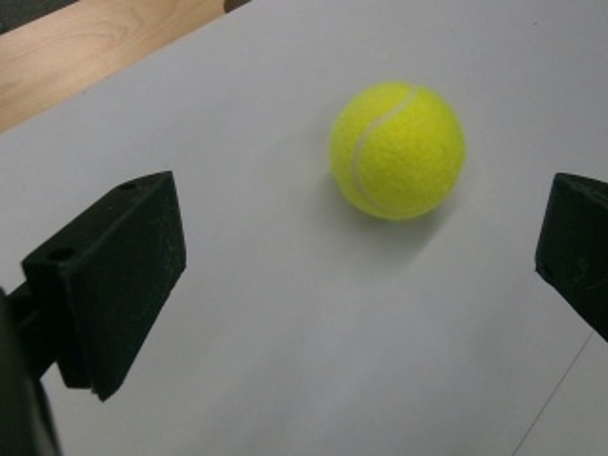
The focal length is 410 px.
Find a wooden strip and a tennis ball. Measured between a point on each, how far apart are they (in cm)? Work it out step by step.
Wooden strip: pixel (6, 80), depth ≈ 27.0 cm
Tennis ball: pixel (398, 147), depth ≈ 17.6 cm
Offset across the image ≈ 25.2 cm
Depth offset = 27.0 - 17.6 = 9.4 cm
Straight-line distance = sqrt(offset across the image^2 + depth offset^2) = sqrt(25.2^2 + 9.4^2) = 26.9 cm
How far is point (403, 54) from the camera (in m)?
0.283
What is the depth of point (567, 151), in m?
0.260
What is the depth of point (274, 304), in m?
0.197
